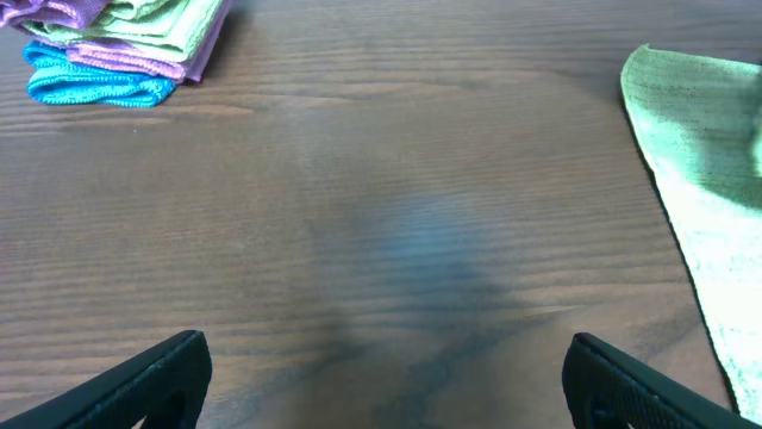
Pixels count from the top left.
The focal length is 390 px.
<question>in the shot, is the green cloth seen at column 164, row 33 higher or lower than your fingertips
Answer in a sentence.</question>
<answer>The green cloth seen at column 164, row 33 is higher in the shot.</answer>
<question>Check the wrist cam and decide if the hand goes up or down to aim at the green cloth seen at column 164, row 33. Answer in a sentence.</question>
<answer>In image space, the end effector points at the green cloth seen at column 164, row 33 after moving up.</answer>
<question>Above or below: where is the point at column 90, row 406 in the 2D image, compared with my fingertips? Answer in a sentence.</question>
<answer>The point at column 90, row 406 appears below the fingertips in the 2D image.</answer>
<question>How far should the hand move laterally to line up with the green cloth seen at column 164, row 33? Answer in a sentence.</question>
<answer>Relative to the jaws, the side-to-side position of the green cloth seen at column 164, row 33 is 14.6cm left.</answer>
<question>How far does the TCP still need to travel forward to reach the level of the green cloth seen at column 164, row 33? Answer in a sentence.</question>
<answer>Along the tool axis, the green cloth seen at column 164, row 33 sits beyond the tool tip by 21.2cm.</answer>
